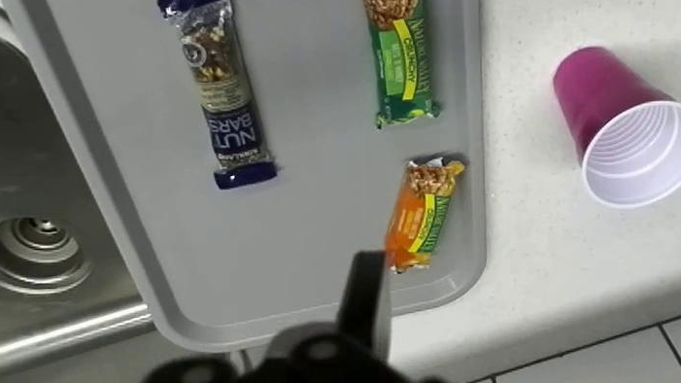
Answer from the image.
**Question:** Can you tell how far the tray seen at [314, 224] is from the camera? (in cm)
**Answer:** 63.0 centimeters

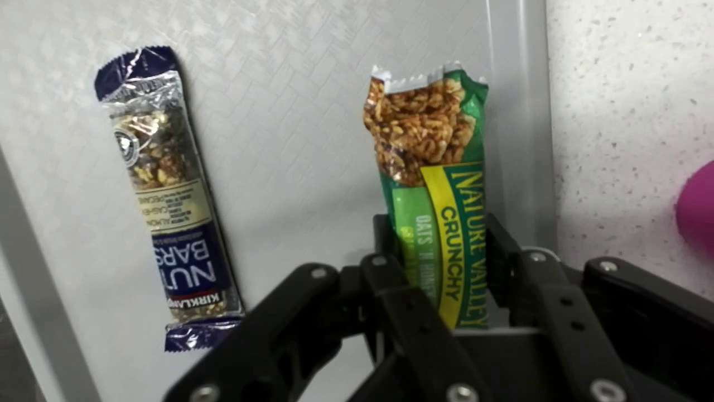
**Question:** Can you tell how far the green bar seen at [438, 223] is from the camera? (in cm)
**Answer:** 14.4 centimeters

